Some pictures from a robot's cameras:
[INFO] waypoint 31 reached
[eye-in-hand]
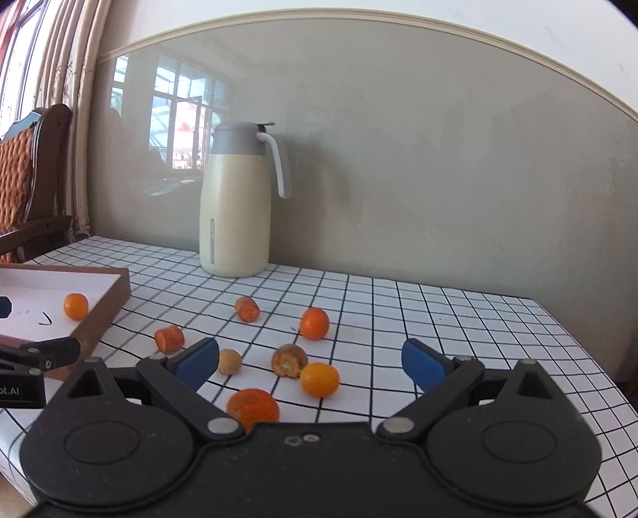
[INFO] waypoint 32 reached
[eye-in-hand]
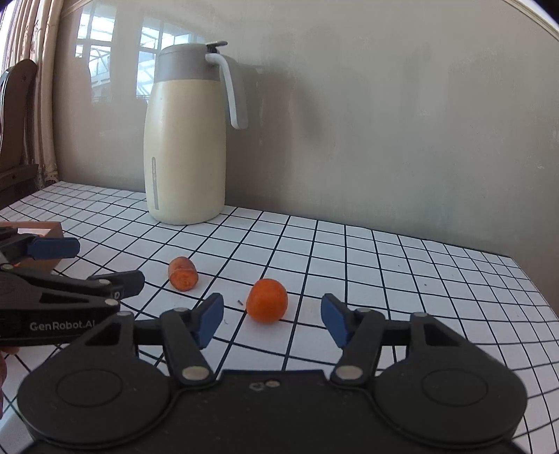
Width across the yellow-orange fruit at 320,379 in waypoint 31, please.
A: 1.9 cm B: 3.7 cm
B
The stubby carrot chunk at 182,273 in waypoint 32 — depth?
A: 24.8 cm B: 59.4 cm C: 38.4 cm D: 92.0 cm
A
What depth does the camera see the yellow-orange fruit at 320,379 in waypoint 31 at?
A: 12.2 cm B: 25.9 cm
B
